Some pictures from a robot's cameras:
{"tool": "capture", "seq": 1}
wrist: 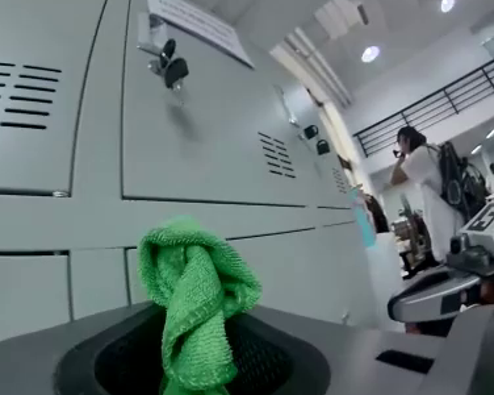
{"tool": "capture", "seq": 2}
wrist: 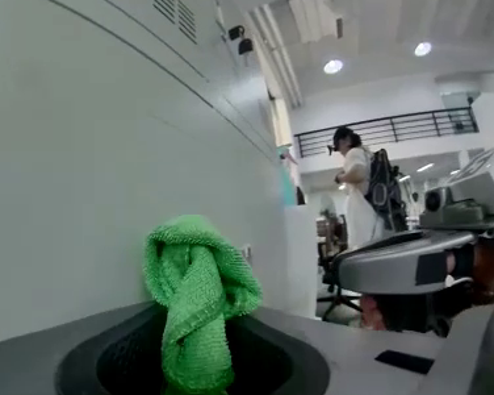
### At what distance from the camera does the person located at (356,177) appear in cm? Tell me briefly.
Estimated at 151.2 centimeters.

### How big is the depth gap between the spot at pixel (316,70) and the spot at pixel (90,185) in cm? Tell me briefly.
The spot at pixel (316,70) sits 553.2 centimeters further back.

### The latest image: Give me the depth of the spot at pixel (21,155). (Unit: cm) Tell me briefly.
Somewhere near 4.1 centimeters.

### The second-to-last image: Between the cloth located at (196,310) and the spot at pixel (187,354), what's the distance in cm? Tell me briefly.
I'd say 2.1 centimeters.

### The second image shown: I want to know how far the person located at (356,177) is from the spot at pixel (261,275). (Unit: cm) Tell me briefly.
~149.2 centimeters

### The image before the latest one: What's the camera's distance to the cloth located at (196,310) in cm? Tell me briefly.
Approximately 6.8 centimeters.

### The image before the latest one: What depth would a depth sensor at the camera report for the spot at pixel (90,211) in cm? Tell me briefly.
It's 8.6 centimeters away.

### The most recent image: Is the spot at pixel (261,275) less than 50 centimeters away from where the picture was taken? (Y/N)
Y

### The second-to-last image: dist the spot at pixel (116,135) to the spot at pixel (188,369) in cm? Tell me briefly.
The distance is about 14.3 centimeters.

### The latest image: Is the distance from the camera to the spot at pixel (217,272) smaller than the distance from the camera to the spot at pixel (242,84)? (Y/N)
Y

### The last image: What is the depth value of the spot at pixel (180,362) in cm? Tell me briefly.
Its depth is about 6.6 centimeters.

